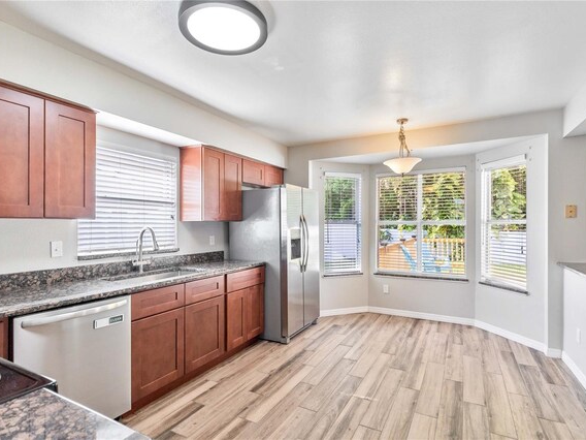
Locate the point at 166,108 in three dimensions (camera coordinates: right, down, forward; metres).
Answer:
(-1.11, -0.98, 2.92)

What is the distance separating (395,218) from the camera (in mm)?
4793

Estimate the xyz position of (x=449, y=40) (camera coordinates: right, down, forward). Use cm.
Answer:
(100, -114, 206)

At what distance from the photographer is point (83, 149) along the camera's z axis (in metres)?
2.37

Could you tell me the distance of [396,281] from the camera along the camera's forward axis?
473 cm

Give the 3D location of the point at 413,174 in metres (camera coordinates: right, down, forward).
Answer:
(1.74, -0.66, 4.66)

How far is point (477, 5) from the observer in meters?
1.73

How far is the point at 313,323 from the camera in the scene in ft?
14.4

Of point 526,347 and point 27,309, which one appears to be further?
point 526,347

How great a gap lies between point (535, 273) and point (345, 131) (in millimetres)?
2669

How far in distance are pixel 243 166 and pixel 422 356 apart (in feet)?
9.54

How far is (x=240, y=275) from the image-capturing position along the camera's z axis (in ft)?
11.4

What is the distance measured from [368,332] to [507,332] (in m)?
1.60

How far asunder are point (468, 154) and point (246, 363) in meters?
3.74

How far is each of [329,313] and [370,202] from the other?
1767 mm

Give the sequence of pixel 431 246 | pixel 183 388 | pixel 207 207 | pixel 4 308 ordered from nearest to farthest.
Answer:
1. pixel 4 308
2. pixel 183 388
3. pixel 207 207
4. pixel 431 246

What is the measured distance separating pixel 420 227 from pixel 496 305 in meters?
1.34

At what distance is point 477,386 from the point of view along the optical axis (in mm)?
2688

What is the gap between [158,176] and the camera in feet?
11.0

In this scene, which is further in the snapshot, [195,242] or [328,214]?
[328,214]

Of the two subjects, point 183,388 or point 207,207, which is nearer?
point 183,388

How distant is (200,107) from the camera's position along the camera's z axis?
3.29 metres

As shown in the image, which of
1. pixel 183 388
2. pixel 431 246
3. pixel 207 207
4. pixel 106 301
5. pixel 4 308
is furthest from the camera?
pixel 431 246
